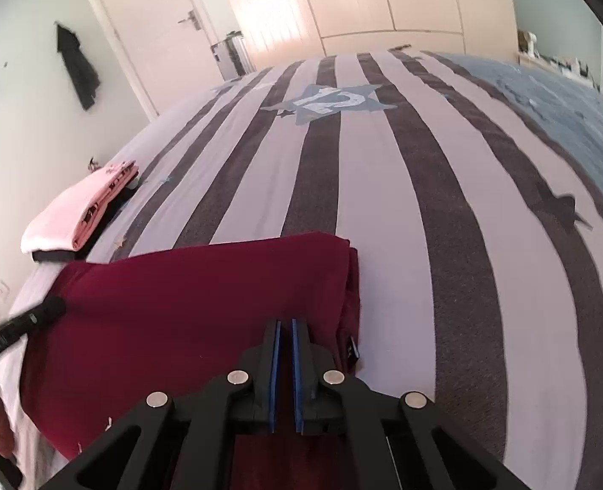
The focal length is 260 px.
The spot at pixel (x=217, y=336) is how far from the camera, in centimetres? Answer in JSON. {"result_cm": 12.6}
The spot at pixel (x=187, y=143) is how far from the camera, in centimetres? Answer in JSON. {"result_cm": 39.0}
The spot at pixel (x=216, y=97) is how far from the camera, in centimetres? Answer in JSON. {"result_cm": 59.4}
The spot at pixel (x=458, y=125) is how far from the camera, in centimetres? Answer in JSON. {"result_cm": 23.6}
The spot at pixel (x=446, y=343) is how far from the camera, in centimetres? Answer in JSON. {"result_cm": 10.7}
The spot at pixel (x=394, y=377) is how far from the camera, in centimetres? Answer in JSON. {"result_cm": 10.4}
